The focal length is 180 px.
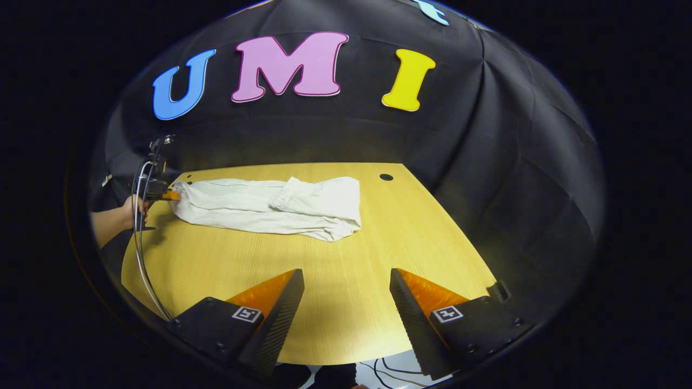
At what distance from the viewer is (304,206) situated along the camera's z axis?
43.0 centimetres

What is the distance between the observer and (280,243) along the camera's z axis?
371mm

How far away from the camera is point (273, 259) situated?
0.331 metres

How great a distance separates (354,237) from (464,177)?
658mm

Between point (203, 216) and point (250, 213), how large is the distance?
172 mm

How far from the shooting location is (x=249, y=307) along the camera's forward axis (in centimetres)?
7.5

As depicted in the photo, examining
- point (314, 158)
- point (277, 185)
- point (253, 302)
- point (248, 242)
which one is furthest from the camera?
point (314, 158)

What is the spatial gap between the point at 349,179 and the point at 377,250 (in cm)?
27.1

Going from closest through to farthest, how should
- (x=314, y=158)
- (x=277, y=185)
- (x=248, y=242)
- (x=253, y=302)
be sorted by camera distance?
(x=253, y=302), (x=248, y=242), (x=277, y=185), (x=314, y=158)

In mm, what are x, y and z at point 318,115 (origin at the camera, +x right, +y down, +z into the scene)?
(-98, -330, 536)

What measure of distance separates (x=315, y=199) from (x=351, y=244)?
0.538ft

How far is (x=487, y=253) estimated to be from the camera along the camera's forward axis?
25.83 inches

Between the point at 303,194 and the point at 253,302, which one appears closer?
the point at 253,302

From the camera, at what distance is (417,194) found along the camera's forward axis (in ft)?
1.984

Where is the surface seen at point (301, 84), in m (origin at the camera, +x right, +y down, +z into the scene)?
(-0.144, -0.412, 0.421)

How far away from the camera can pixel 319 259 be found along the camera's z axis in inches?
13.70

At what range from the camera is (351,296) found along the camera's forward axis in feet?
0.917

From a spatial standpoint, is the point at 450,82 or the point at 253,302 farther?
the point at 450,82

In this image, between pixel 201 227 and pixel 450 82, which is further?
pixel 450 82

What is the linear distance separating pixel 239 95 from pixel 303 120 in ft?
0.842

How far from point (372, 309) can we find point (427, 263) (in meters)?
0.178

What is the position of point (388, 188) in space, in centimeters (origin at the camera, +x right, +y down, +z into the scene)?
(15.5, -4.5, 62.2)

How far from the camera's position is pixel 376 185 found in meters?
0.629
